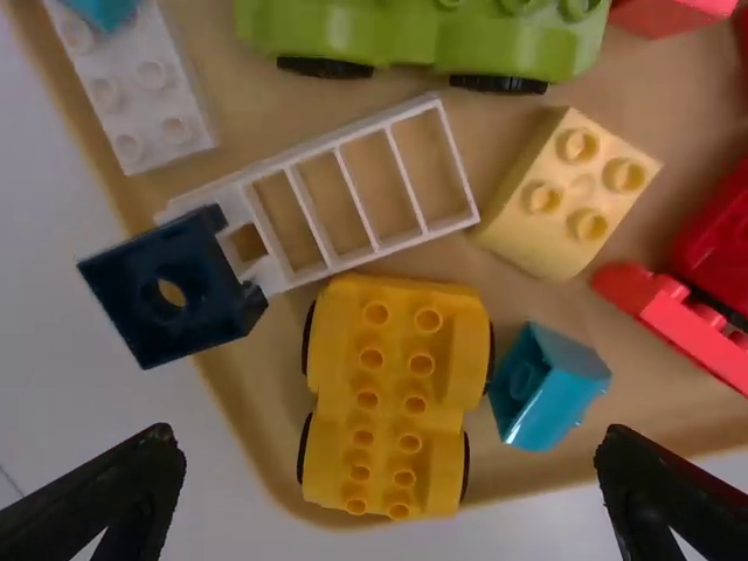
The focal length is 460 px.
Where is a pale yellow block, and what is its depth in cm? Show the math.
Pixel: (567, 193)
Edges: (521, 269), (607, 131)
Apparent size = √((607 - 521)² + (269 - 131)²) = 163 px
Actual size ≈ 4.7 cm
Depth = focal length × actual size / apparent size = 460 × 4.7 / 163 = 13.3 cm
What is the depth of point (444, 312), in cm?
14.3
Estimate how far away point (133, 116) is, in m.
0.141
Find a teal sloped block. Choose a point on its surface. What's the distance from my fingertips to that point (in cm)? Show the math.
Where the fingertips would meet: at (386, 450), depth ≈ 9.5 cm
Teal sloped block: at (546, 386), depth ≈ 14.7 cm
Ahead = object depth - fingertip depth = 14.7 - 9.5 = 5.2 cm
Right of the fingertips ≈ 5.2 cm
Down from the fingertips ≈ -0.2 cm
Distance = √(ahead² + right² + down²) = √(5.2² + 5.2² + (-0.2)²) = 7.4 cm
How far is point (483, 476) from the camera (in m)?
0.193
